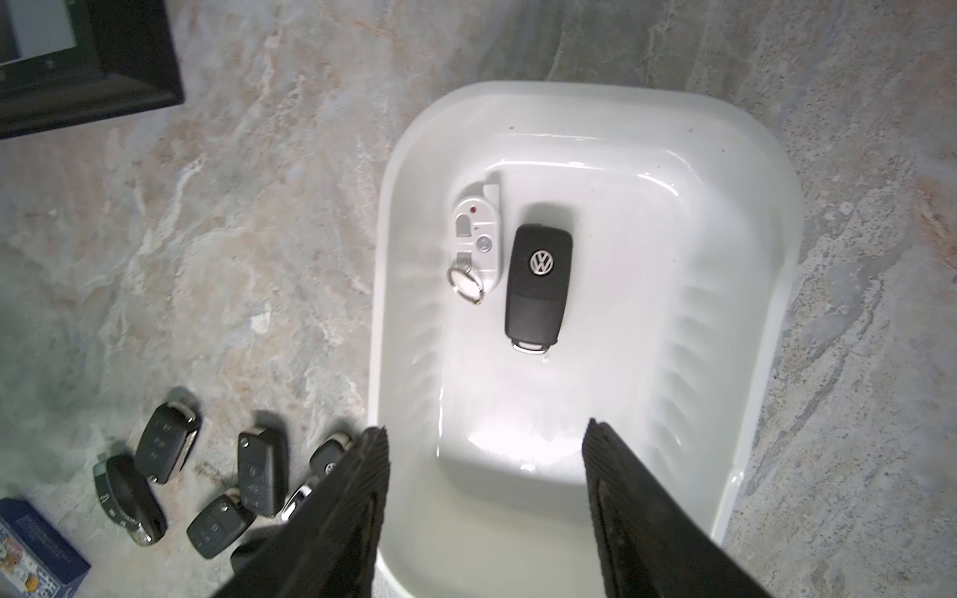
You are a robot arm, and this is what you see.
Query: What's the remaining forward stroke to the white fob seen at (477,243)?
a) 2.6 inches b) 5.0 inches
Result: b
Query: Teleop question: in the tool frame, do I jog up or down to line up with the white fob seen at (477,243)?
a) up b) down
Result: a
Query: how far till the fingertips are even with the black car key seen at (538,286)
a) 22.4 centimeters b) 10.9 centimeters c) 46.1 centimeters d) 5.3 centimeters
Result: b
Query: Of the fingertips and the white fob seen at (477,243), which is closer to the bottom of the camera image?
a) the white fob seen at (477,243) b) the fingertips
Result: b
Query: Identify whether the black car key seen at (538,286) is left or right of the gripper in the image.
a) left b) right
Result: b
